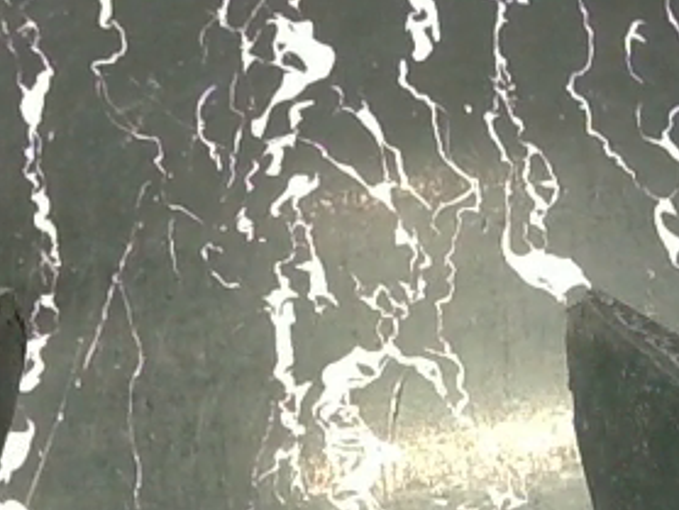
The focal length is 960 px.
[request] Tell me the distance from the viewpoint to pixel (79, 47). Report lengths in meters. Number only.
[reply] 0.433
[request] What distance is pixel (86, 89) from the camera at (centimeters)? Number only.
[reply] 42.5
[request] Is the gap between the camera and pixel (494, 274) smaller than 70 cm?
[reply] yep
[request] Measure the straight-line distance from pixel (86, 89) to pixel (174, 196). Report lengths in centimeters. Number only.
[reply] 7.3
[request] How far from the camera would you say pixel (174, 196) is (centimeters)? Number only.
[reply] 39.7
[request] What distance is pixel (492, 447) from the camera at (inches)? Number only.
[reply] 13.3
